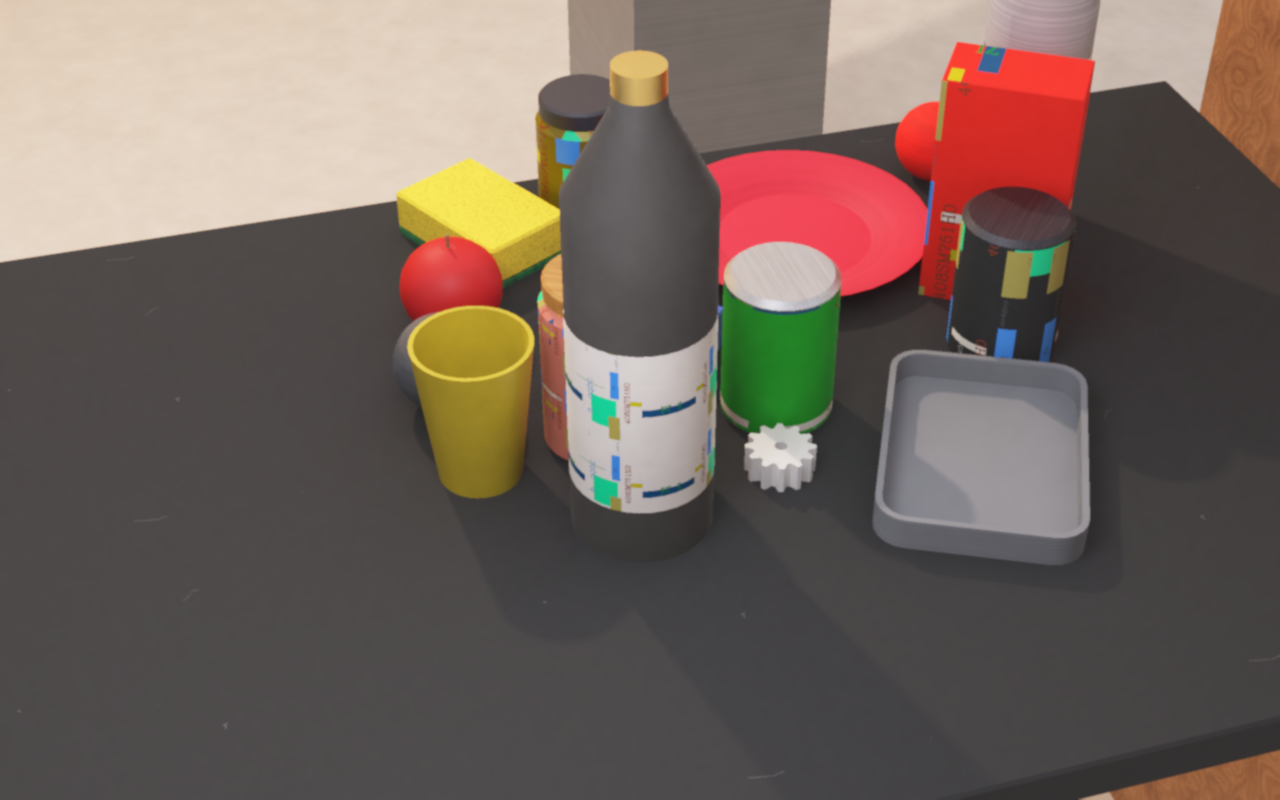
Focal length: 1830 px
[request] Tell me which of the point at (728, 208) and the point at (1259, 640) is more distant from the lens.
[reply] The point at (728, 208).
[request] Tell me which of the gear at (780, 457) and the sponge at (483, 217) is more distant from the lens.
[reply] The sponge.
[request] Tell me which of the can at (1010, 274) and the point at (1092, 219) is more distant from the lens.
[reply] The point at (1092, 219).
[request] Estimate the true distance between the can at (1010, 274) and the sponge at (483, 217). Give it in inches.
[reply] 15.2 inches
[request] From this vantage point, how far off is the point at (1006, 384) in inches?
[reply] About 48.4 inches from the camera.
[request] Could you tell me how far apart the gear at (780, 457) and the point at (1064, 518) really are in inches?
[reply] They're about 7.0 inches apart.
